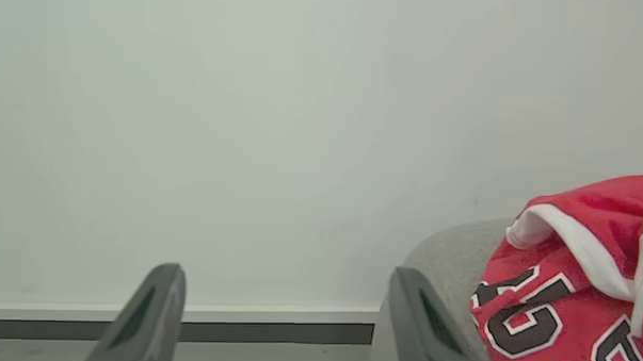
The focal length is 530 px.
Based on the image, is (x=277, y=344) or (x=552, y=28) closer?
(x=552, y=28)

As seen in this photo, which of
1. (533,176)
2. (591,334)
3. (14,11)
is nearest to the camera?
(591,334)

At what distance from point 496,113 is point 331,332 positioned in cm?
40.3

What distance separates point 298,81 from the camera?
26.52 inches

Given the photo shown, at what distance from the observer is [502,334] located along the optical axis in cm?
28.9

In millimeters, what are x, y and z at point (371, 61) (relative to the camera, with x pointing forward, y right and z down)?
(666, 59, -144)

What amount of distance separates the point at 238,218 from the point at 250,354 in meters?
0.227

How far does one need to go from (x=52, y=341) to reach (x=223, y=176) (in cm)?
42.1

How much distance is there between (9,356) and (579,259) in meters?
0.846

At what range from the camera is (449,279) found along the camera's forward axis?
1.374ft

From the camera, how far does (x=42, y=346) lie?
801 mm

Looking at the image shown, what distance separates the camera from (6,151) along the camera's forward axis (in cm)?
70.2

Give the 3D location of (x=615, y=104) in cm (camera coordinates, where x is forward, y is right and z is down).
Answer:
(68.6, 36.8, -9.4)

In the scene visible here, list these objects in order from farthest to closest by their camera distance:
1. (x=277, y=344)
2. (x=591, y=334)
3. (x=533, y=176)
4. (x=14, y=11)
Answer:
(x=277, y=344) > (x=533, y=176) > (x=14, y=11) > (x=591, y=334)

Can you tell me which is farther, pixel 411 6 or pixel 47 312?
pixel 47 312

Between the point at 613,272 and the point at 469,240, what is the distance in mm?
188

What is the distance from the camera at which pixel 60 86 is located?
0.672 metres

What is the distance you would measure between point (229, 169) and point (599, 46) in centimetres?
48.4

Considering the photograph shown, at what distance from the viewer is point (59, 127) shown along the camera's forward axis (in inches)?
27.22

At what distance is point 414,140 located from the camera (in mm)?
703

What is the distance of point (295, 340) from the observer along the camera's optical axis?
2.682 feet

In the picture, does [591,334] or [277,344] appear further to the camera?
[277,344]

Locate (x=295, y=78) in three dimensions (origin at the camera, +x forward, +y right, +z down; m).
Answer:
(0.673, -0.034, -0.126)
